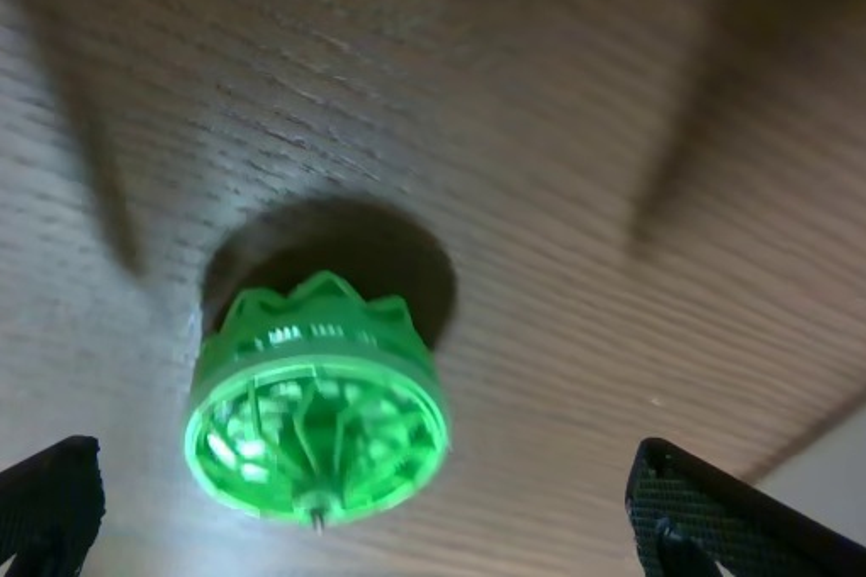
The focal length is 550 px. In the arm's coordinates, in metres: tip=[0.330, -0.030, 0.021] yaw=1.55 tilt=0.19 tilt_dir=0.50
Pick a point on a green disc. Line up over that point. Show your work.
Green disc: pixel (316, 435)
Where the gripper would land: (351, 464)
Gap right in the image ≈ -0.006 m
Gap up in the image ≈ 0.004 m
Image right, in the arm's axes = (cos(yaw), sin(yaw)) = (cos(1.55), sin(1.55)) = (0.021, 1.000)
Image up, in the arm's axes = (-sin(yaw), cos(yaw)) = (-1.000, 0.021)
Move = gap right × image right + gap up × image up = -0.006 × (0.021, 1.000) + 0.004 × (-1.000, 0.021) = (-0.004, -0.006) m
Target = tip + move = (0.330, -0.030) + (-0.004, -0.006) = (0.326, -0.036) m
Distance to move = √((-0.004)² + (-0.006)²) = 0.007 m
Lined up before moving (within 0.02 m)? 0.007 < 0.02, so yes
